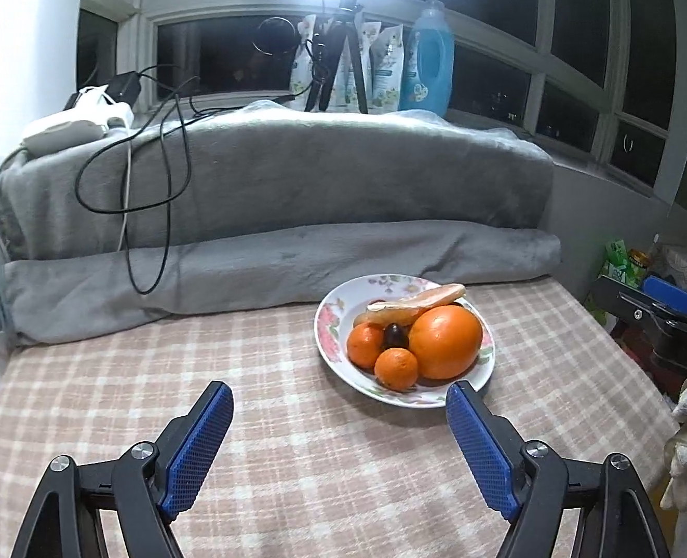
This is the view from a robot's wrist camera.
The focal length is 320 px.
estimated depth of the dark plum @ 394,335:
26.3 centimeters
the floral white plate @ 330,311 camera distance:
31.5 centimeters
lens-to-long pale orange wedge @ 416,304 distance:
28.5 centimeters
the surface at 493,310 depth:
38.4 centimeters
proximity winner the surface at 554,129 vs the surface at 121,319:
the surface at 121,319
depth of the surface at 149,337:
29.5 centimeters
